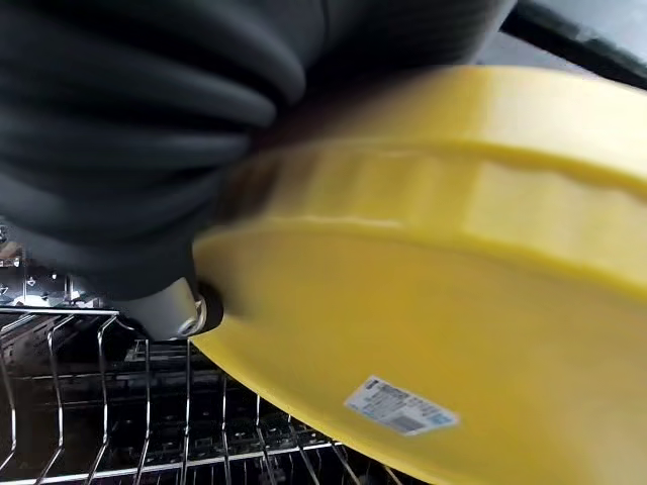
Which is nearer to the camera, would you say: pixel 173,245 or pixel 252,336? Pixel 173,245
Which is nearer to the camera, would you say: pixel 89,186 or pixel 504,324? Pixel 89,186
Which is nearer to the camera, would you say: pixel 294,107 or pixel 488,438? Pixel 294,107
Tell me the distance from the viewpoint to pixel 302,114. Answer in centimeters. Approximately 7.4 cm
